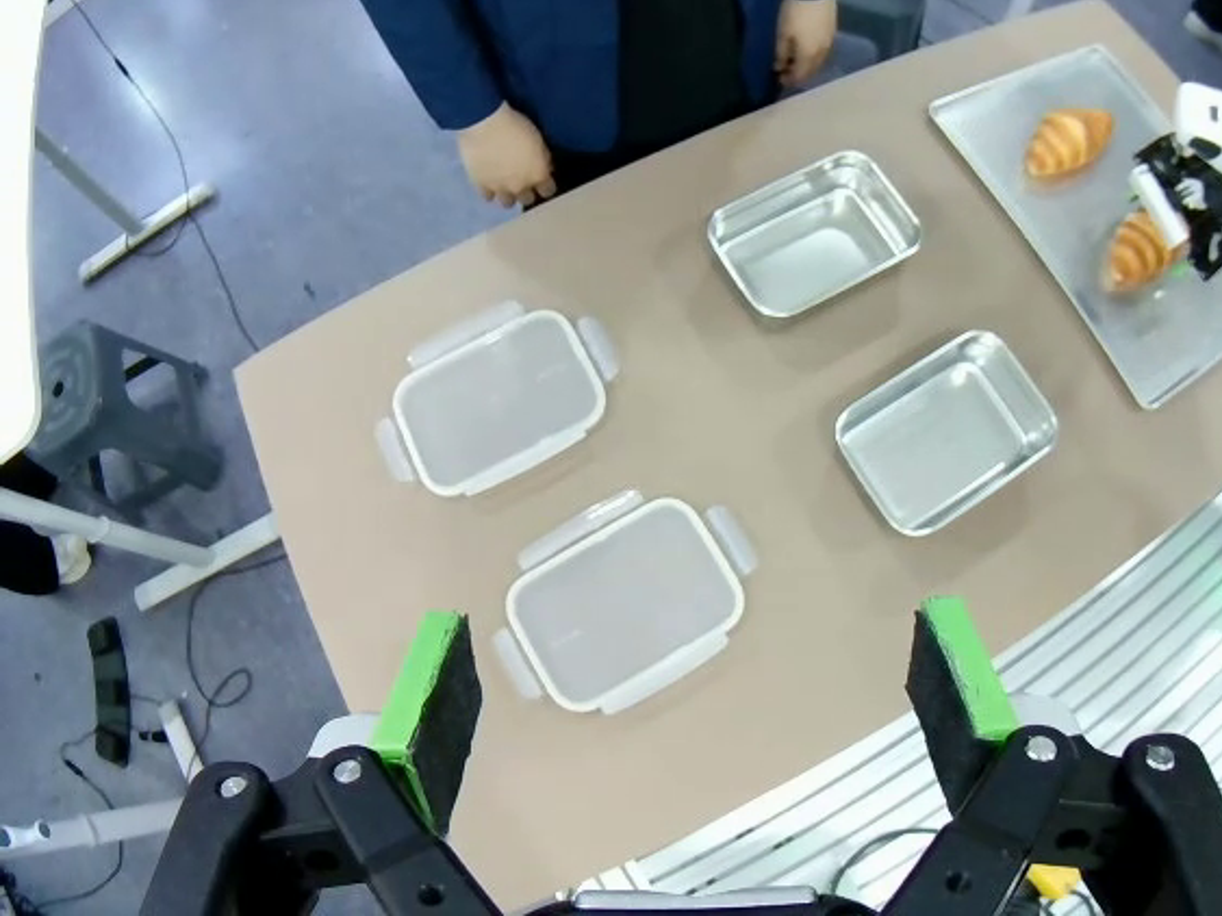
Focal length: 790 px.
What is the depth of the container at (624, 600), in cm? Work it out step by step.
True size ≈ 24.0 cm
Edge pixels: (507, 673), (739, 527)
Size in pixels = √((739 − 507)² + (673 − 527)²) = 274 px
Distance from the camera = focal length × true size ÷ size in pixels = 790 × 24.0 ÷ 274 = 69.2 cm
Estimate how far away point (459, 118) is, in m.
0.72
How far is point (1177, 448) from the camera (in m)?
0.70
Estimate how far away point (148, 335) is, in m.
1.73
